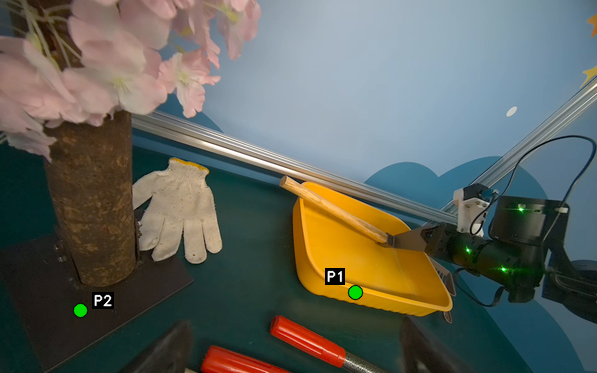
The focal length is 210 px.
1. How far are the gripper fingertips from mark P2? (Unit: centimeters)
Approx. 26 cm.
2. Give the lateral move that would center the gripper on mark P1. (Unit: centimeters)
Right by 10 cm.
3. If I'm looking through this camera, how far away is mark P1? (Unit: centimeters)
Approx. 34 cm.
